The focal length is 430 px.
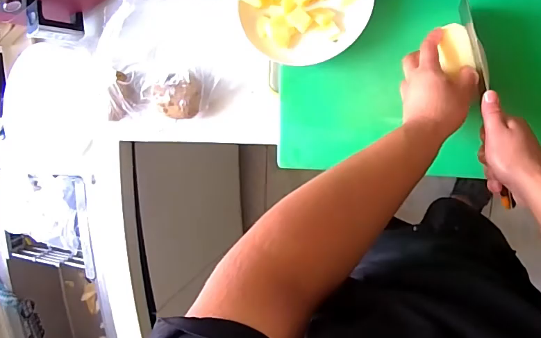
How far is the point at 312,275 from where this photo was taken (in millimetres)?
350

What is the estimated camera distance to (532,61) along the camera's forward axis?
49.6 centimetres

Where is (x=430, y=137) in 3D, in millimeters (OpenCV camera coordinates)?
(176, -37, 447)

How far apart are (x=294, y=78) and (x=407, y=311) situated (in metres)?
0.412

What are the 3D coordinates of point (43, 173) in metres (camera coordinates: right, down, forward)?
(-0.499, -0.002, 0.824)

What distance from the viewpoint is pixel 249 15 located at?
2.043 feet

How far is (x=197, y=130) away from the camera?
2.342 feet

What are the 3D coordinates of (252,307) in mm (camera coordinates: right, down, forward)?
(-16, 100, 304)

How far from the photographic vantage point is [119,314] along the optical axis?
32.96 inches

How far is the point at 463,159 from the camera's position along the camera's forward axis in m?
0.584

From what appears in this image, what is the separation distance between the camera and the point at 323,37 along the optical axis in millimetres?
595

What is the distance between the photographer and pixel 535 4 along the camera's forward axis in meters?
0.496

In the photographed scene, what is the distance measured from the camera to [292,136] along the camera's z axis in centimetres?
64.6
